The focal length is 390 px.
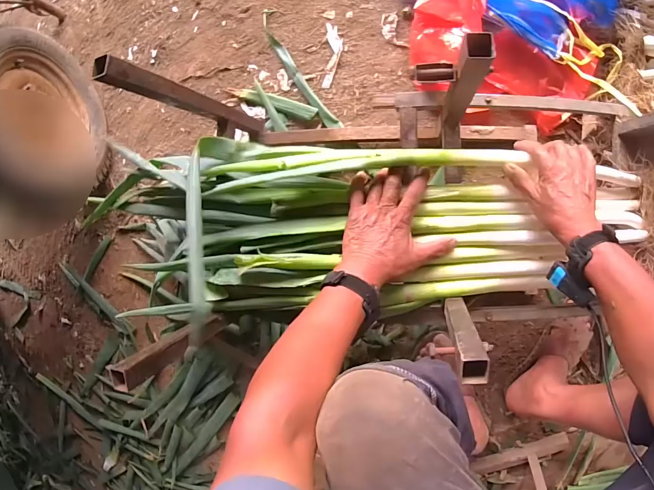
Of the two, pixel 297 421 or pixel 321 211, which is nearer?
pixel 297 421

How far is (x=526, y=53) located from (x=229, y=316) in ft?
2.28

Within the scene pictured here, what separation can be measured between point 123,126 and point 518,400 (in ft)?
3.52

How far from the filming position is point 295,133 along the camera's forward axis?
0.70 metres

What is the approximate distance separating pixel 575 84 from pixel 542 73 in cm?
6.8

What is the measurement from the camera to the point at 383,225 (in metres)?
0.50

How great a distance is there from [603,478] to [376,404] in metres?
0.77

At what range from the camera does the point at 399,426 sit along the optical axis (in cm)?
29.1

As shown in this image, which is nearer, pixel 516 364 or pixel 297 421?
pixel 297 421

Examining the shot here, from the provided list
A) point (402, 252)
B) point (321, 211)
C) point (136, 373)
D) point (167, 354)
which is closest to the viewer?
point (136, 373)

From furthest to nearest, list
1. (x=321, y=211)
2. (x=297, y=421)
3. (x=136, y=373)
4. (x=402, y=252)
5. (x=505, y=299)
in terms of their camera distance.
(x=505, y=299) → (x=321, y=211) → (x=402, y=252) → (x=136, y=373) → (x=297, y=421)

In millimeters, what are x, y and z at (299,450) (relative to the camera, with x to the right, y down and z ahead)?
(-30, 180, 306)

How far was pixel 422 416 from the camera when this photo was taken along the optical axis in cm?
30.5

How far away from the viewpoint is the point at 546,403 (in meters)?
0.51

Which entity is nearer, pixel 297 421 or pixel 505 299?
pixel 297 421

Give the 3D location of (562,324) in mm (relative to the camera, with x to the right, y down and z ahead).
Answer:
(429, 153, 608)

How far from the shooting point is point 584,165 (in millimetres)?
416

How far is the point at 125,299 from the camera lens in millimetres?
878

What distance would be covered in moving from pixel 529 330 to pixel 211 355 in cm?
65.7

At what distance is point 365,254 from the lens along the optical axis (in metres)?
0.49

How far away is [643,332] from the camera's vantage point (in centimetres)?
26.5

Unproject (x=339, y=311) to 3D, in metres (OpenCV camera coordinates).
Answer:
(0.013, 0.073, 0.418)

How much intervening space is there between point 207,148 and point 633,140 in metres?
0.65
